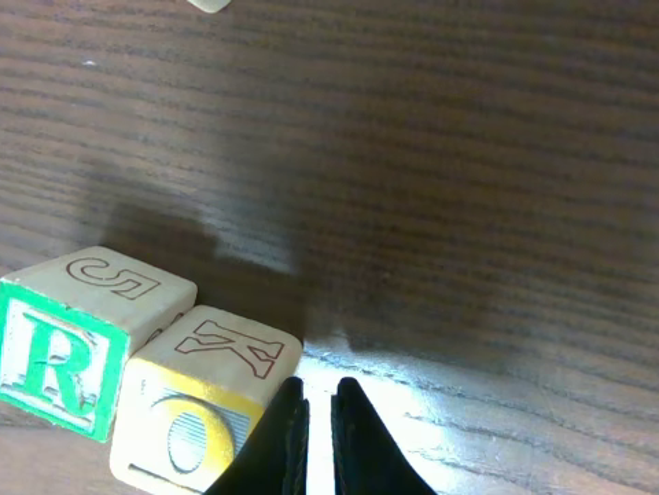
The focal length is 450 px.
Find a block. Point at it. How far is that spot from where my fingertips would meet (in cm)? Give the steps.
Where the fingertips would meet: at (310, 406), depth ≈ 9.5 cm
Block: at (84, 304), depth ≈ 8.7 cm
Forward = object depth − fingertip depth = 8.7 − 9.5 = -0.8 cm
Right of the fingertips ≈ -4.4 cm
Down from the fingertips ≈ -2.3 cm
Straight-line distance = √(forward² + right² + down²) = √((-0.8)² + (-4.4)² + (-2.3)²) = 5.0 cm
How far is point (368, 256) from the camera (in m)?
0.10
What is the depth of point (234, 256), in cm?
10.9
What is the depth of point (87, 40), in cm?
10.4
